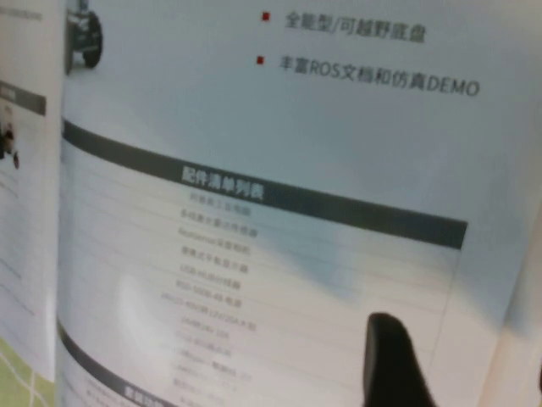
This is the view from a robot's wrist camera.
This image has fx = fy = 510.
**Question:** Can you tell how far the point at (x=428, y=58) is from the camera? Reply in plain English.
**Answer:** Looking through the camera, the point at (x=428, y=58) is about 13.4 centimetres away.

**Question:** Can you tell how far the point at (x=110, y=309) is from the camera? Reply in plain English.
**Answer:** Looking through the camera, the point at (x=110, y=309) is about 21.5 centimetres away.

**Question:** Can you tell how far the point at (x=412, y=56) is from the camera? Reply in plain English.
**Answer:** Looking through the camera, the point at (x=412, y=56) is about 13.6 centimetres away.

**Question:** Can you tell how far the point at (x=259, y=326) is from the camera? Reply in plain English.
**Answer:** Looking through the camera, the point at (x=259, y=326) is about 17.4 centimetres away.

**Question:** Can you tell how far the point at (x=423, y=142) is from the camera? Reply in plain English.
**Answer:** Looking through the camera, the point at (x=423, y=142) is about 13.9 centimetres away.

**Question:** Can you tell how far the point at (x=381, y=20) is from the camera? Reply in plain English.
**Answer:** Looking through the camera, the point at (x=381, y=20) is about 13.8 centimetres away.

